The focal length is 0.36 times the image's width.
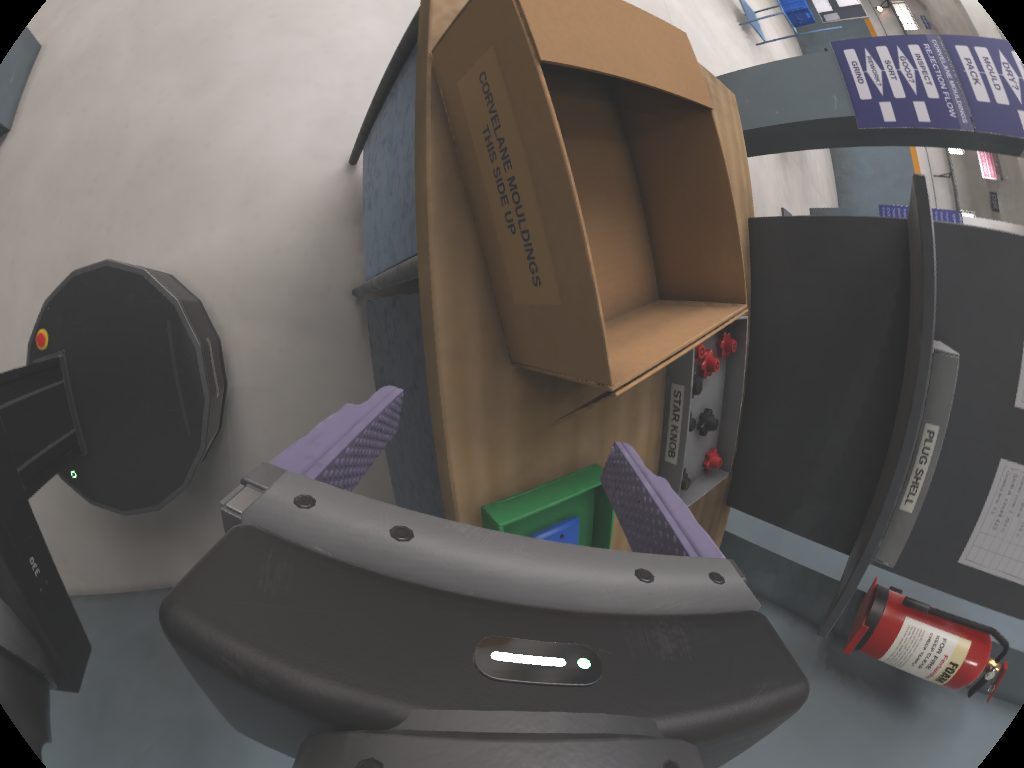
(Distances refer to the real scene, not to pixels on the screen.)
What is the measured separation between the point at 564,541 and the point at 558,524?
0.083 ft

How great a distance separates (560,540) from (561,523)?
0.84 inches

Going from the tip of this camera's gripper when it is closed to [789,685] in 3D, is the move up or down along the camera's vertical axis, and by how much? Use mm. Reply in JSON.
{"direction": "down", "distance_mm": 26}

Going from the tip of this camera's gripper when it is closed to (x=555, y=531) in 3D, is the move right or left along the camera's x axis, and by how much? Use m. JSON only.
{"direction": "right", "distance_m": 0.054}

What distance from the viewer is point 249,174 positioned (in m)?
0.703

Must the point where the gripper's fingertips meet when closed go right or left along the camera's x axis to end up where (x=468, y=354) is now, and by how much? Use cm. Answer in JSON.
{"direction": "left", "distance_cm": 3.5}

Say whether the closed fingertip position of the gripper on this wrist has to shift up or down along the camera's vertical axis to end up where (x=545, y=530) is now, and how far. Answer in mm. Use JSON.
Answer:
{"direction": "down", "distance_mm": 142}

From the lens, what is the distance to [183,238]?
641 mm

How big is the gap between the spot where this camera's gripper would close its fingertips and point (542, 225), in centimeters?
14.1

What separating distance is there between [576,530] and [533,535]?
0.061m

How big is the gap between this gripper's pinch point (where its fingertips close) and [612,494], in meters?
0.061

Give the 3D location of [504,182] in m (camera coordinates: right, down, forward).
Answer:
(-0.005, -0.147, 0.238)

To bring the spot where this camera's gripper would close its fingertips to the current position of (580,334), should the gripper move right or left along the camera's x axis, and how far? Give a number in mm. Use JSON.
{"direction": "right", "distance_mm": 49}

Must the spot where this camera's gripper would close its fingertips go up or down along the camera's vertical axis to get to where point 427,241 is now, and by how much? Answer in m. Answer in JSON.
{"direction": "up", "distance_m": 0.148}

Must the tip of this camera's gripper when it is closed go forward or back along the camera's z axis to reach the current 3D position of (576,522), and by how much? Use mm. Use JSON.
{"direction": "forward", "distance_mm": 230}

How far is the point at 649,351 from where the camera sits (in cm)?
27.9

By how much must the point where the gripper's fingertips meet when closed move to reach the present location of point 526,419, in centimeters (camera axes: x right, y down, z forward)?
(1.8, 0.9, 18.3)

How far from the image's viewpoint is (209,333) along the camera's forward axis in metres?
0.652

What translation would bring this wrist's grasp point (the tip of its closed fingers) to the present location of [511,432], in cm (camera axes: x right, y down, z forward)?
(0.3, 2.1, 17.6)

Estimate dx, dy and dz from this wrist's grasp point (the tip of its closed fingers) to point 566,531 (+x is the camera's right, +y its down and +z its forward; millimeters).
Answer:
(68, 149, 223)
